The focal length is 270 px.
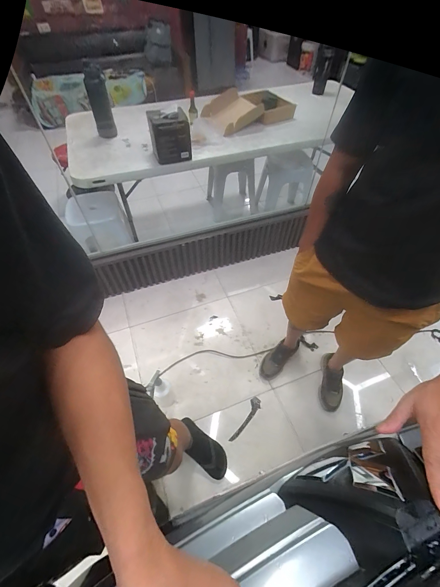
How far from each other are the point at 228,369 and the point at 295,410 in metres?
0.37

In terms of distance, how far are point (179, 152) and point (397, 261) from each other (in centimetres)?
103.1

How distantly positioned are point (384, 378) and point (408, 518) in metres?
1.40

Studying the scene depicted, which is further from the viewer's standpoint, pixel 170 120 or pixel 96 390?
pixel 170 120

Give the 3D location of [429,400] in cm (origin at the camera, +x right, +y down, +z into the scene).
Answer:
(26.9, 13.7, 34.5)

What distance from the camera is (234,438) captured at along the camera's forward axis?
119.3 cm

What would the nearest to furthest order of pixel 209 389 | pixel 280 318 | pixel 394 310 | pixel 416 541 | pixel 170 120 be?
pixel 416 541
pixel 394 310
pixel 170 120
pixel 209 389
pixel 280 318

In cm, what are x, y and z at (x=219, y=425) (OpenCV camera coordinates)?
(-0.3, 60.4, 123.3)

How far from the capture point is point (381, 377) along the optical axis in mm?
1441

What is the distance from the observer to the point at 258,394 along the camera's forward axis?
1317mm

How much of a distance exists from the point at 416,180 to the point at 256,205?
6.107 ft

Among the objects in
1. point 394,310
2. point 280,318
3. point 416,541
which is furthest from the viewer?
point 280,318

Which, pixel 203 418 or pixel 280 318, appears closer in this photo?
pixel 203 418

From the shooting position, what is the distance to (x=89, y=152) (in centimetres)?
132.7

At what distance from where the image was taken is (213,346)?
4.833 ft

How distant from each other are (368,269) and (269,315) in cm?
93.1

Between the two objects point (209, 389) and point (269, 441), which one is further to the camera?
point (209, 389)

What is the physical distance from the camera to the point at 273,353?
1411 mm

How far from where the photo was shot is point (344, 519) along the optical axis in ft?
0.99

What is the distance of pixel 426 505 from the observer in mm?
280

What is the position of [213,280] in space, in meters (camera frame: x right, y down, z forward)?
(-0.044, -0.082, 1.730)

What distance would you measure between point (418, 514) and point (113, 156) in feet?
5.00

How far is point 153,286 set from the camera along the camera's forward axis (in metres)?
1.71
